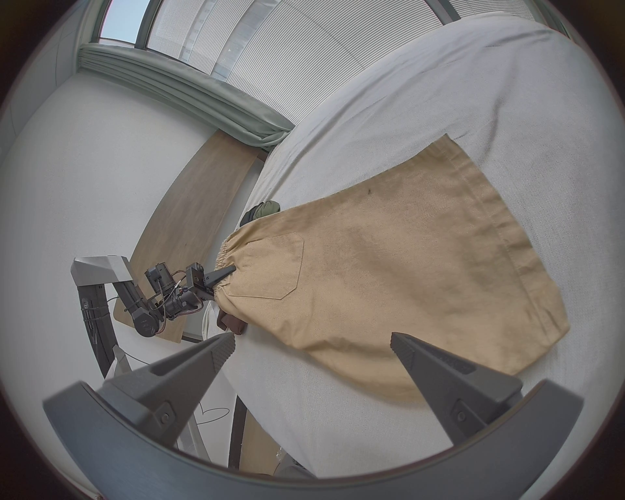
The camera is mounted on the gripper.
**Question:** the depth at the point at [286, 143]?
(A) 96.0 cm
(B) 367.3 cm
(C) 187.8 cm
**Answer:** A

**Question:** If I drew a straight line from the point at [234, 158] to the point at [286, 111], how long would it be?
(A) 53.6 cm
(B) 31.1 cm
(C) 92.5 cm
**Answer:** A

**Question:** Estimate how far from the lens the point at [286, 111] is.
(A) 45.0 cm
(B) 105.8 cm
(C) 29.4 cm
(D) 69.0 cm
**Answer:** B

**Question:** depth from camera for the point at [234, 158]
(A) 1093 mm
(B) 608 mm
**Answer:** A

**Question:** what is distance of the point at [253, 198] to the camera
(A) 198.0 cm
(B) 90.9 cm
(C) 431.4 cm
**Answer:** B

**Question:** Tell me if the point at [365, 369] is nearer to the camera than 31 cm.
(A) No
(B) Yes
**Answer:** B

